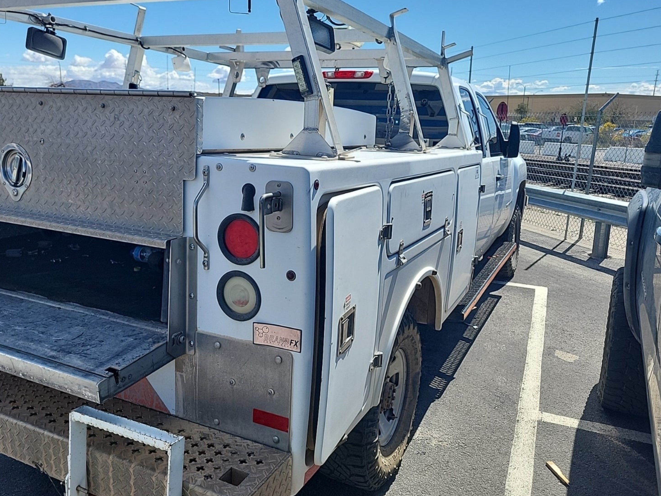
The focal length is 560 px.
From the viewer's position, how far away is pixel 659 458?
6.83 ft

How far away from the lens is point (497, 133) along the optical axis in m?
6.13

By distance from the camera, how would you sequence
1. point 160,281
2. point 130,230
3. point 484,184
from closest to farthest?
1. point 130,230
2. point 160,281
3. point 484,184

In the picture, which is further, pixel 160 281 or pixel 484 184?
pixel 484 184

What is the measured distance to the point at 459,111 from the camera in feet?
15.5

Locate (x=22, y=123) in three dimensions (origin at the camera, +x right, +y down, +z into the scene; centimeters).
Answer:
(-140, -57, 253)

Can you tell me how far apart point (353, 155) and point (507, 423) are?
7.31ft

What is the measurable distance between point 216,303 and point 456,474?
1.94 metres

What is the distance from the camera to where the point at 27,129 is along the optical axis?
252cm

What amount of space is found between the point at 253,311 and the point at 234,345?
0.55ft

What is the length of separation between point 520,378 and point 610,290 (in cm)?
317

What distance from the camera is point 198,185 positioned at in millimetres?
2090

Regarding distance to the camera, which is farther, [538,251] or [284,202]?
[538,251]

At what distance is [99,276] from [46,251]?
29.0 inches

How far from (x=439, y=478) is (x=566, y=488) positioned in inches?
28.0

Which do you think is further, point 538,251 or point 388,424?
point 538,251

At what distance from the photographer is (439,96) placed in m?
5.18

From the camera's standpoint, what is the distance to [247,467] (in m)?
1.95

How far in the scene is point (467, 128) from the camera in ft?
16.1

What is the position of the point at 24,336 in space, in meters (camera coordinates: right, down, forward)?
(-1.24, 0.36, 2.26)

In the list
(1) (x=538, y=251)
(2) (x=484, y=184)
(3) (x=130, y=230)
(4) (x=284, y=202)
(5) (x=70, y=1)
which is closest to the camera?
(4) (x=284, y=202)

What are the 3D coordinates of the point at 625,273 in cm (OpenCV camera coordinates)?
(188, 16, 365)

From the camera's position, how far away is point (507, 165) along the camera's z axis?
6153mm
